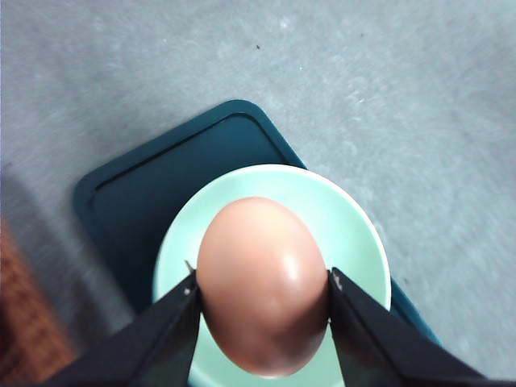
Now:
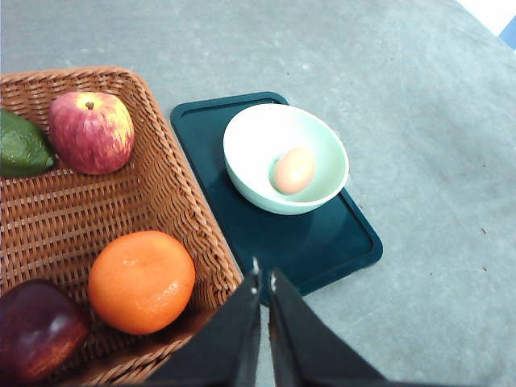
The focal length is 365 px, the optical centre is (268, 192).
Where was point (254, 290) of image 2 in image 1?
on the gripper
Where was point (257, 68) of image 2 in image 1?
[206, 52]
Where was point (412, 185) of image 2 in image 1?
[477, 211]
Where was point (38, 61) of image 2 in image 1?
out of view
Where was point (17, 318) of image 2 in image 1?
out of view
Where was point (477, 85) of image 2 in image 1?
out of view
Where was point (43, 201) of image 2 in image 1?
out of view
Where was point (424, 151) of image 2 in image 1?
[488, 138]
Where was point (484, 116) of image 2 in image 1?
out of view
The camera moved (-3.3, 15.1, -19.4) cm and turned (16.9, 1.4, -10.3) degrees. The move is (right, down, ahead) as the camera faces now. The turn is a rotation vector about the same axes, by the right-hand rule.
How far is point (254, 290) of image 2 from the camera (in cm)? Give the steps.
Same point in image 1: it moves with the camera, so can't triangulate
Depth: about 10.8 cm
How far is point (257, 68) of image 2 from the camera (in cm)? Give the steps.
Same point in image 1: (206, 52)
Lens distortion: small
Corrected for the turn = (206, 52) rotated by (-16.9, -1.4, 10.3) degrees = (216, 156)
Shift in y = 156 - 68 = 88 px
Pixels from centre = 156 - 192 = -36 px
Depth = (focal length * move down - pixels from centre * move ahead) / shift = (365 * 15.1 - (-36) * (-19.4)) / 88 = (5511.5 - 698.4) / 88 = 4813.1 / 88 = 54.7 cm
